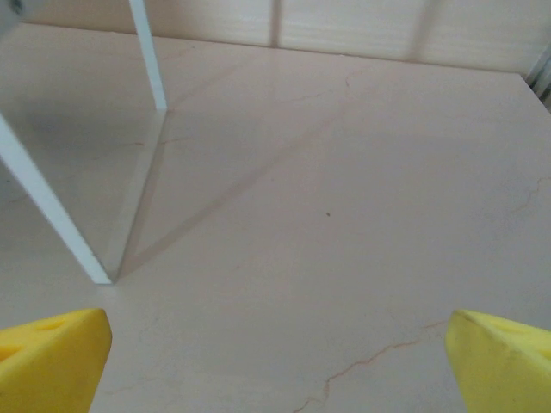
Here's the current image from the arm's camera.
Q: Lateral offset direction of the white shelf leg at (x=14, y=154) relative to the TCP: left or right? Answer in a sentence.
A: Relative to my fingers, the white shelf leg at (x=14, y=154) is on my left.
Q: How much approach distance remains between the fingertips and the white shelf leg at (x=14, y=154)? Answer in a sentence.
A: The approach depth from the fingertips to the white shelf leg at (x=14, y=154) is about 5.8 cm.
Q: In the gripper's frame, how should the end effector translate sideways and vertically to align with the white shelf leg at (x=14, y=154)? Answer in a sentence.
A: The sideways and vertical offset from the gripper's axis to the white shelf leg at (x=14, y=154) is 10.5 cm to the left and 3.1 cm up.
